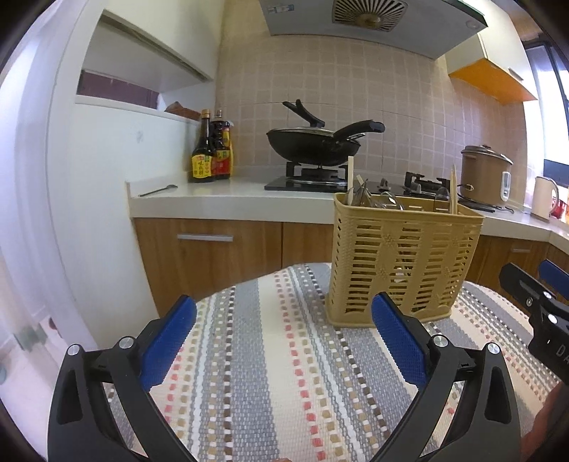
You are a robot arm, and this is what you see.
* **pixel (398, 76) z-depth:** 75.3 centimeters.
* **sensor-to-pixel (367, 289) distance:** 21.9 centimeters.
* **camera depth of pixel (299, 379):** 17.3 centimeters.
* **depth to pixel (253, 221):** 45.1 centimeters.
